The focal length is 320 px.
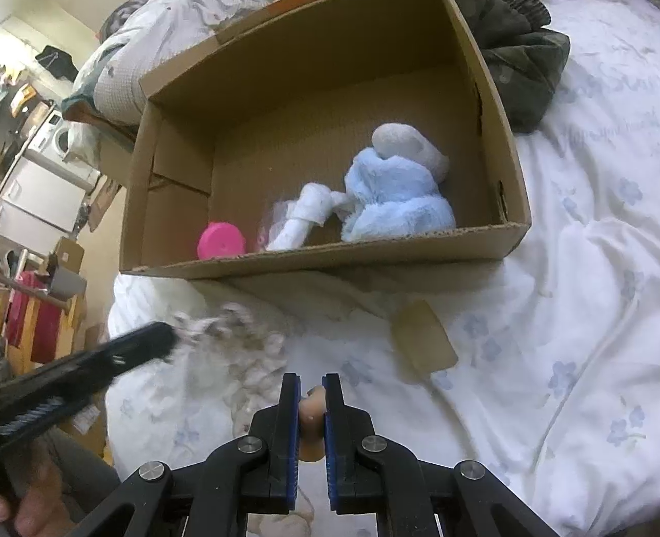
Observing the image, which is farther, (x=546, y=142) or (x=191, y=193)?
(x=191, y=193)

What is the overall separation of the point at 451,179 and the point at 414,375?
142 mm

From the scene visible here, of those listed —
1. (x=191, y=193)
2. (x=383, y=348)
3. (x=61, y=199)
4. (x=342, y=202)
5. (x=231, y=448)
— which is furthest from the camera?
(x=61, y=199)

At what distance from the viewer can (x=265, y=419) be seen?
8.7 centimetres

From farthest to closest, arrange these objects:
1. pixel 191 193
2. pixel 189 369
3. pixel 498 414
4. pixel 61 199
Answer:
1. pixel 61 199
2. pixel 191 193
3. pixel 189 369
4. pixel 498 414

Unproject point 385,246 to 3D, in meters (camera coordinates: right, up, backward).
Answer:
(0.026, 0.010, -0.144)

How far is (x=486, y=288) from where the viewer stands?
0.189m

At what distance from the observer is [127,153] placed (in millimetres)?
784

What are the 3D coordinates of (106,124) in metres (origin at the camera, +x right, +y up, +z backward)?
(-0.449, 0.315, -0.481)

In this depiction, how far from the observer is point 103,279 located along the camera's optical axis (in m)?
1.431

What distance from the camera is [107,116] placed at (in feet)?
1.508

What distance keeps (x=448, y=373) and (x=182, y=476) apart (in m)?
0.162

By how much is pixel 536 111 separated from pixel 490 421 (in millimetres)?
250

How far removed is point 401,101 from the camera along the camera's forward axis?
0.245 metres

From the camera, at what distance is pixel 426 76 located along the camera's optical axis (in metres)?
0.237

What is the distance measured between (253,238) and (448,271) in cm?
17.4

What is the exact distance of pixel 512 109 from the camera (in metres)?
0.212

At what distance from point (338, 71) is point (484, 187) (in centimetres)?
16.4

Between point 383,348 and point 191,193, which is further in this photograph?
point 191,193

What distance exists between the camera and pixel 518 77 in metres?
0.192

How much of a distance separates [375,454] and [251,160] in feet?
0.998

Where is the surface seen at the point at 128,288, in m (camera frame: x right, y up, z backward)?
(-0.277, -0.021, -0.371)

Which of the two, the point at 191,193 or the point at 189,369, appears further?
the point at 191,193
